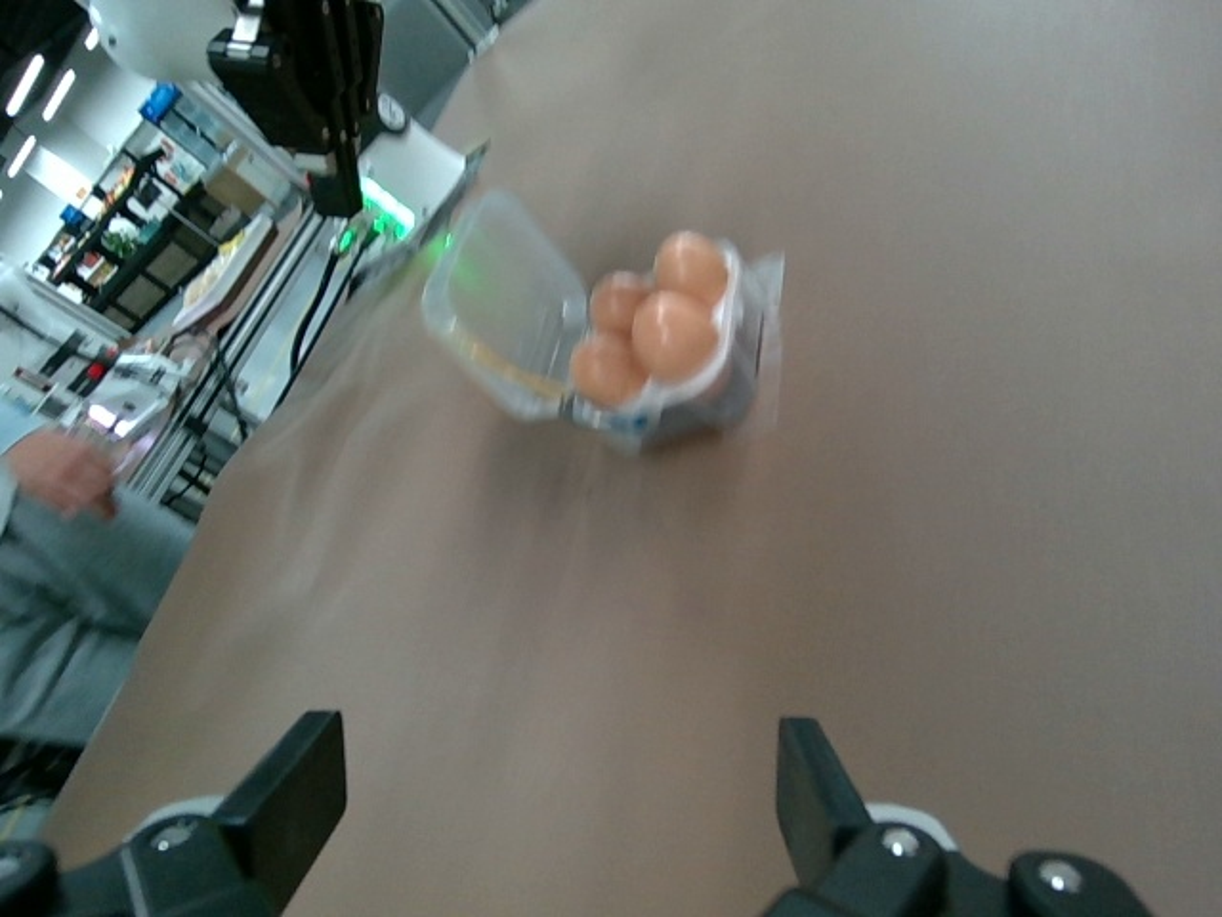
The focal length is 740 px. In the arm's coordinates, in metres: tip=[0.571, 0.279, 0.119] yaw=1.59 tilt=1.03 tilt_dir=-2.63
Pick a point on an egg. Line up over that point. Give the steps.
Egg: pixel (673, 329)
Spot straight below the gripper: (822, 850)
Gap right in the image ≈ -0.007 m
Gap up in the image ≈ 0.227 m
Image right, in the arm's axes = (cos(yaw), sin(yaw)) = (cos(1.59), sin(1.59)) = (-0.019, 1.000)
Image up, in the arm's axes = (-sin(yaw), cos(yaw)) = (-1.000, -0.019)
Move = gap right · image right + gap up · image up = -0.007 · (-0.019, 1.000) + 0.227 · (-1.000, -0.019) = (-0.227, -0.011) m
Goal = tip + move = (0.571, 0.279) + (-0.227, -0.011) = (0.344, 0.268) m
Distance to move = √((-0.227)² + (-0.011)²) = 0.227 m
Lined up already (within 0.02 m)? 0.227 ≥ 0.02, so no
